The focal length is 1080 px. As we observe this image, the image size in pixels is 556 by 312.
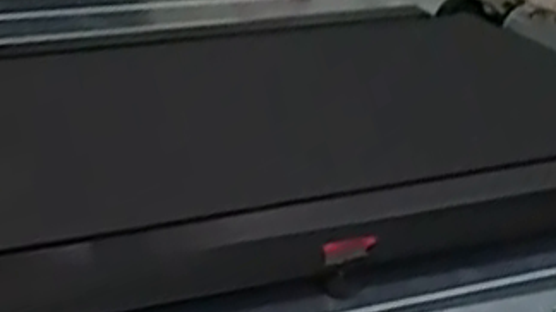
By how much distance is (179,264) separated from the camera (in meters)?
0.877

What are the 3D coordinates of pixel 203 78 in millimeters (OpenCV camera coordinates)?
(-96, -100, 1372)

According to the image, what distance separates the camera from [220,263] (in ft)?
2.926

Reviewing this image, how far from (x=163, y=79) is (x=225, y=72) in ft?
0.283

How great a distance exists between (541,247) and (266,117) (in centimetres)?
52.8

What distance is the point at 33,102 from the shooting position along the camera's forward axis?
1.245 metres

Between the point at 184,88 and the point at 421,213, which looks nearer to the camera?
the point at 421,213

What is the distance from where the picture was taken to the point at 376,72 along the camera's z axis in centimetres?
150.9

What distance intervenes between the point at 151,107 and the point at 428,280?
0.515m

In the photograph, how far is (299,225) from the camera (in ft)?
3.026

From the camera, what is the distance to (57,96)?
126.5cm

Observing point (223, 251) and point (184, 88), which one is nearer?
point (223, 251)

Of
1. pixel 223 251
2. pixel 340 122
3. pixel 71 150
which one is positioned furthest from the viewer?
pixel 340 122

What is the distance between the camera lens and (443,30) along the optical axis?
1.516 meters

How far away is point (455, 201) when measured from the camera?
989mm

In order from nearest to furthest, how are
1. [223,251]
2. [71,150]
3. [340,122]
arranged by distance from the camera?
[223,251] < [71,150] < [340,122]

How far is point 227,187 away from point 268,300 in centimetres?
61.9

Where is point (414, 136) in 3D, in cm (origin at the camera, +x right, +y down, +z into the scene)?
(19.8, -2.9, 158.0)

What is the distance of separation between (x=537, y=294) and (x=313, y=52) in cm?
56.4

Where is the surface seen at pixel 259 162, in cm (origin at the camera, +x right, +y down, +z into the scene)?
(-2.5, 0.8, 149.8)

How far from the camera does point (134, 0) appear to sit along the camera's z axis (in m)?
1.822

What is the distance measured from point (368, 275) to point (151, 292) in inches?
7.76
